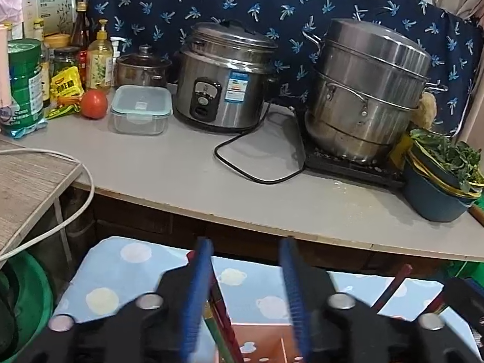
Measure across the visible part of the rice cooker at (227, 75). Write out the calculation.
True size ≈ 24.8 cm
Endpoints: (180, 71), (275, 81)
Size in the image = √((275 - 180)² + (81 - 71)²) = 96 px
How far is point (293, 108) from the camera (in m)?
1.069
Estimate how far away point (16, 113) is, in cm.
52.0
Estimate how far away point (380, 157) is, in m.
0.714
